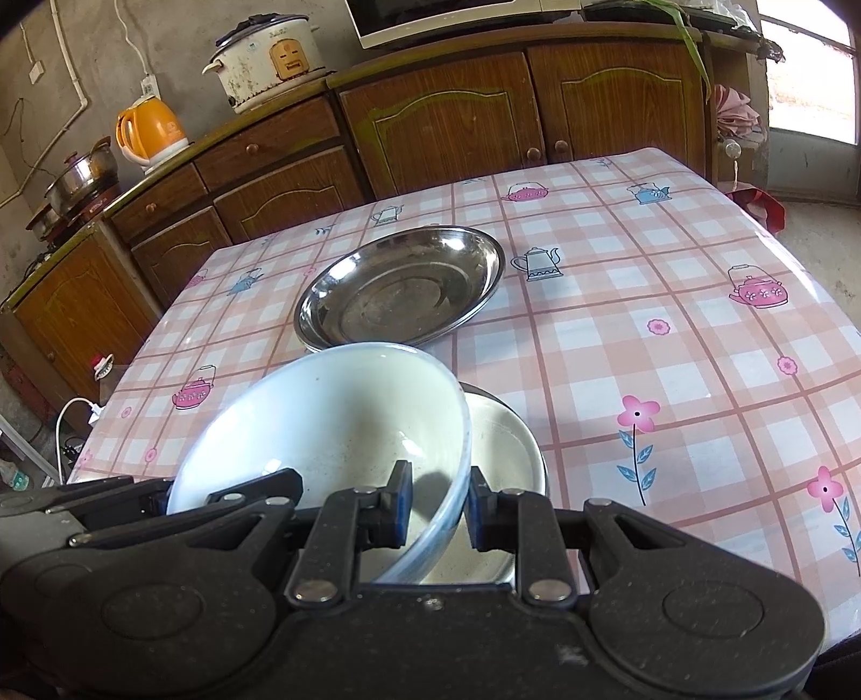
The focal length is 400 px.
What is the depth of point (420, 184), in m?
0.731
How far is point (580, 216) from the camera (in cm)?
41.6
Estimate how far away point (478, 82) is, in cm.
57.2
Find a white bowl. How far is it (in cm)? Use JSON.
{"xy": [339, 414], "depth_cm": 16.9}
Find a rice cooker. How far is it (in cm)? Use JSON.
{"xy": [270, 54], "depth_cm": 62.8}
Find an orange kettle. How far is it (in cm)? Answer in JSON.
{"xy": [150, 134], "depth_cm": 71.9}
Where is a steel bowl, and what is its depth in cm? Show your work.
Pixel: (408, 287)
Endpoints: (294, 323), (504, 260)
Apparent size = √((504 - 294)² + (323 - 260)²) = 219 px
Actual size ≈ 19.9 cm
Depth = focal length · actual size / apparent size = 400 · 19.9 / 219 = 36.3 cm
